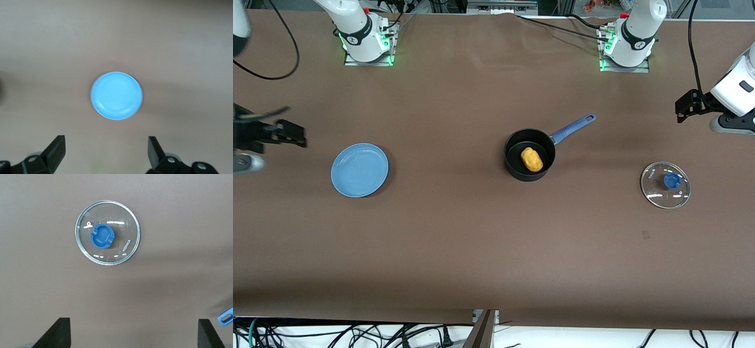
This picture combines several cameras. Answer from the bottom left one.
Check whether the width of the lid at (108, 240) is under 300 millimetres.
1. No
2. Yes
2. Yes
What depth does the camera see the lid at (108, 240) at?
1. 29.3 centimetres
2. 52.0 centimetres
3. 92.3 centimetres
2. 52.0 centimetres
